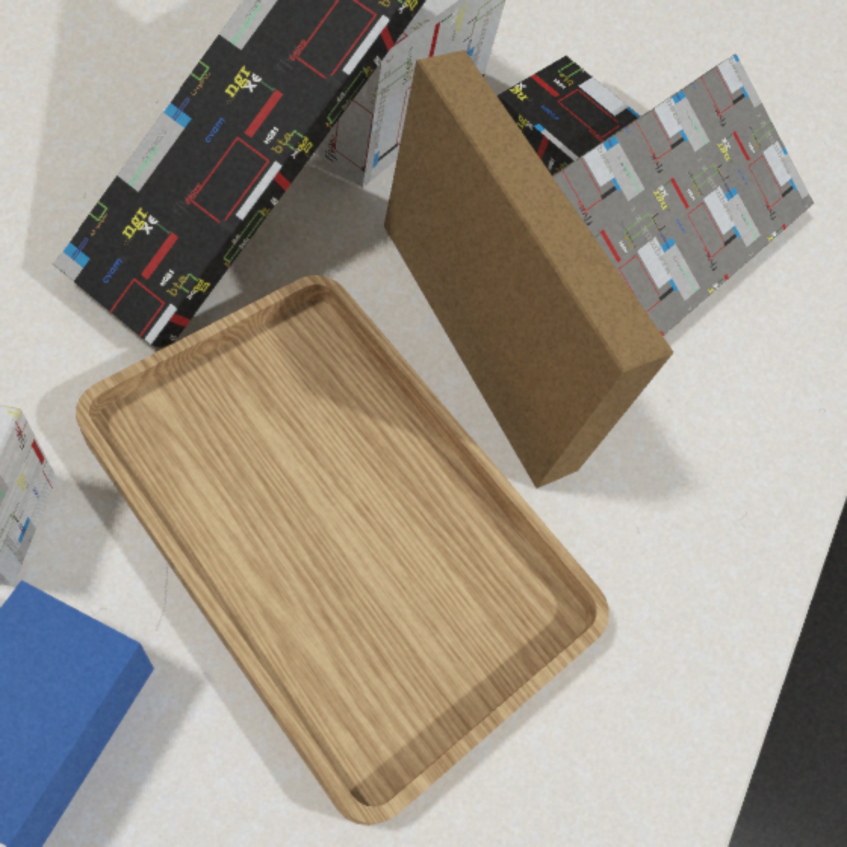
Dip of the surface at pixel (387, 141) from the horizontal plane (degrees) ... 90
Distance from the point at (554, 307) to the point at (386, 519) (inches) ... 3.9
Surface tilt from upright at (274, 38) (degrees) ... 59
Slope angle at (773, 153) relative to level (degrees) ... 26
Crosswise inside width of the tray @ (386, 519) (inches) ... 4.1
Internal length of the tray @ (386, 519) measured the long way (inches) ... 6.7
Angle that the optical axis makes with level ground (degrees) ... 61
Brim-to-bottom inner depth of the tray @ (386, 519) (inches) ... 0.4
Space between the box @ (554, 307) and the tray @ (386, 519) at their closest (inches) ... 0.6
